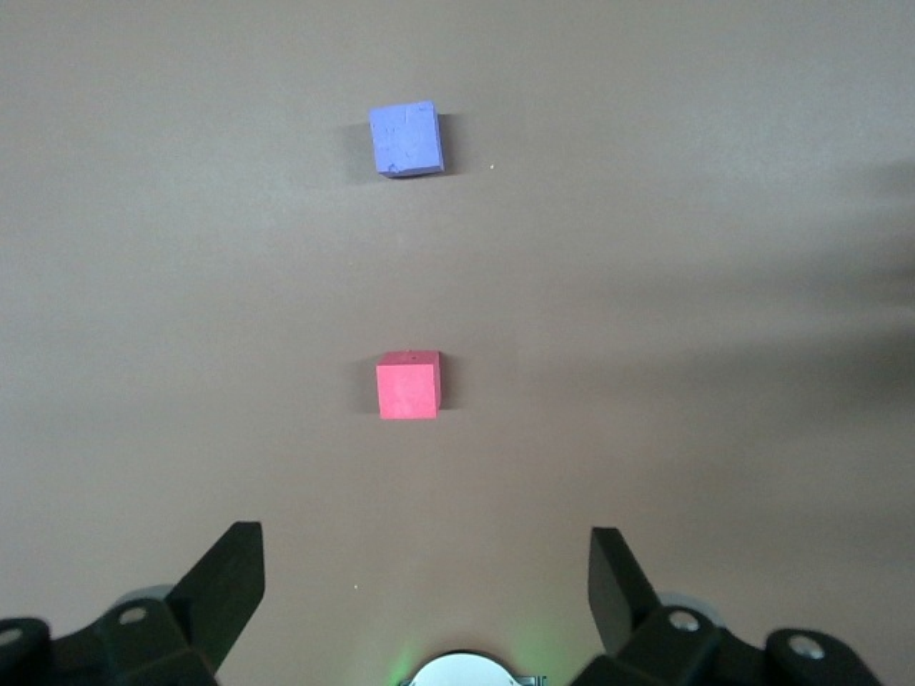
[request] What about the red-pink cube seen at [408, 386], within 20cm of the jaw tips?
1: Yes
2: No
[reply] 2
[request] What about the purple-blue cube seen at [405, 139], within 20cm of the jaw tips?
1: No
2: Yes
[reply] 1
